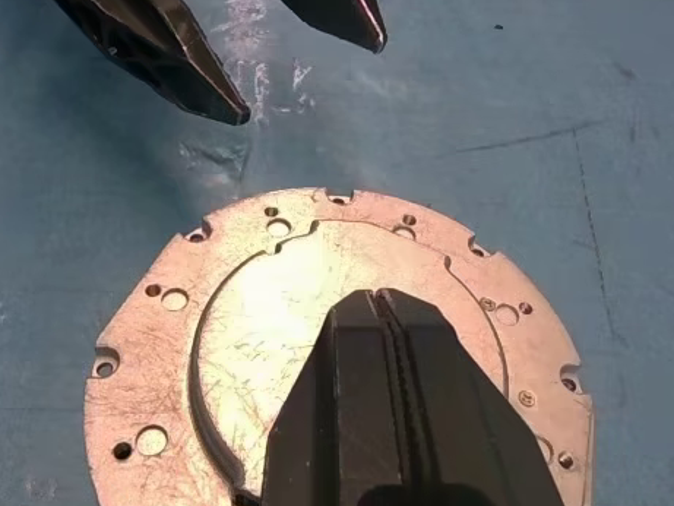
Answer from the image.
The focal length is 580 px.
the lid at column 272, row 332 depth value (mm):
105
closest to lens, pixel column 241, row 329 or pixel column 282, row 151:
pixel column 241, row 329
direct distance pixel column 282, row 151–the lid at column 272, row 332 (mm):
96
